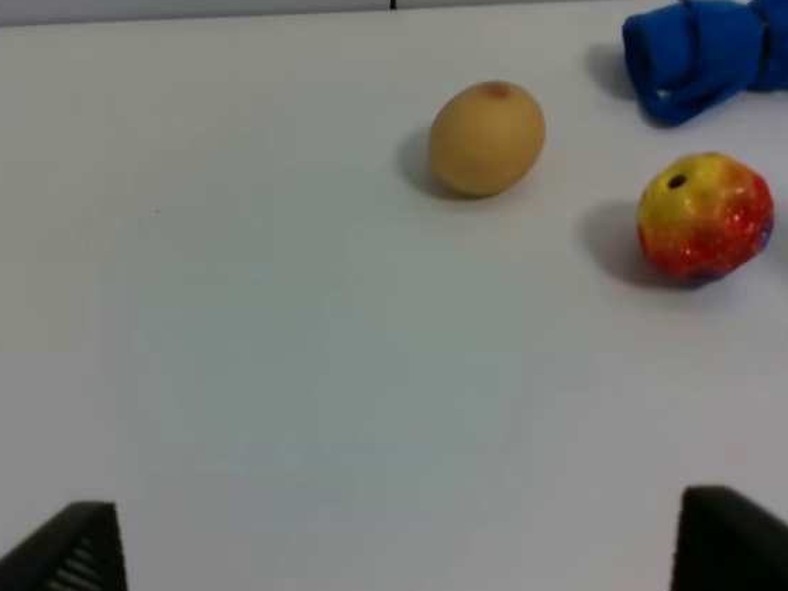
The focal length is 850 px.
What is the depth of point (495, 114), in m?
0.49
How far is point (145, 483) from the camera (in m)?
0.41
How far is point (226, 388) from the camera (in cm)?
44.7
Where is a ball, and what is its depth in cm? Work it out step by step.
Pixel: (706, 219)
Endpoints: (659, 173), (747, 261)
Size in the image = √((747 - 659)² + (261 - 173)²) = 124 px
Real size ≈ 6.4 cm
Distance from the camera = focal length · real size / size in the image = 850 · 6.4 / 124 = 43.9 cm
